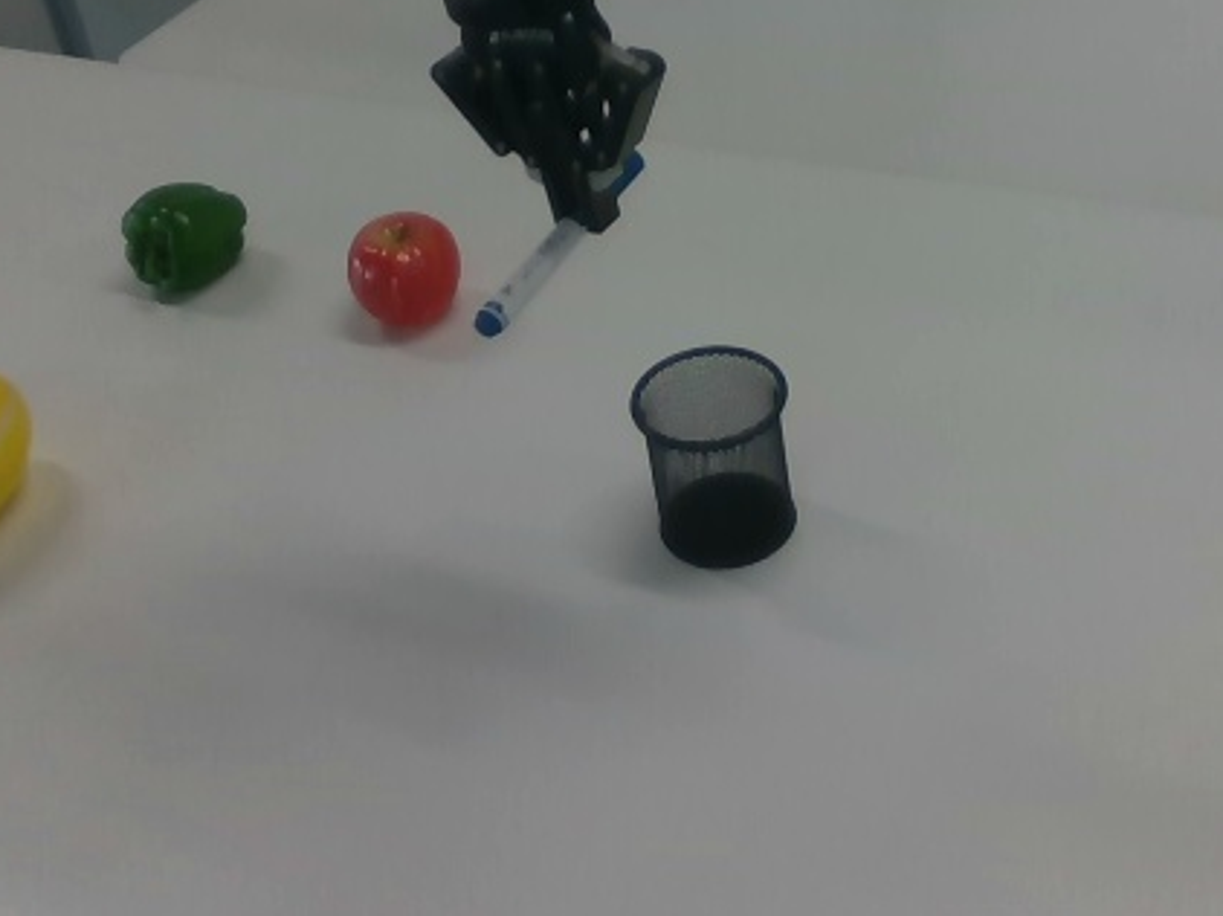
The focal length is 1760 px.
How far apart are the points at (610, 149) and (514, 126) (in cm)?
5.4
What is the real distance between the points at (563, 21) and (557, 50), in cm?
1.5
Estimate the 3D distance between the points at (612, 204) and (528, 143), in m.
0.053
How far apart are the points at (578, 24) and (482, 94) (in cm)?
9.0
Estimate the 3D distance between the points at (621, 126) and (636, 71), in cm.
3.0
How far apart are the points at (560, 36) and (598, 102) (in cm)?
5.2
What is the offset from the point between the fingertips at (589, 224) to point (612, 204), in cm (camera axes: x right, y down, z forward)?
1.2, -1.0, -1.6
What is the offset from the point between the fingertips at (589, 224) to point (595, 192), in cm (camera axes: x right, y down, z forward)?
0.4, -1.6, -2.5
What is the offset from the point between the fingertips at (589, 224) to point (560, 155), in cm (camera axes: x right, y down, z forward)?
-1.4, -3.5, -1.3
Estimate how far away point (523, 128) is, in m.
0.873
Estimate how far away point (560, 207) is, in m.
0.899
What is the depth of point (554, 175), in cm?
89.3
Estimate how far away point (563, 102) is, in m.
0.850
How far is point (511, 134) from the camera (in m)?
0.896
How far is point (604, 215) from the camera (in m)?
0.891
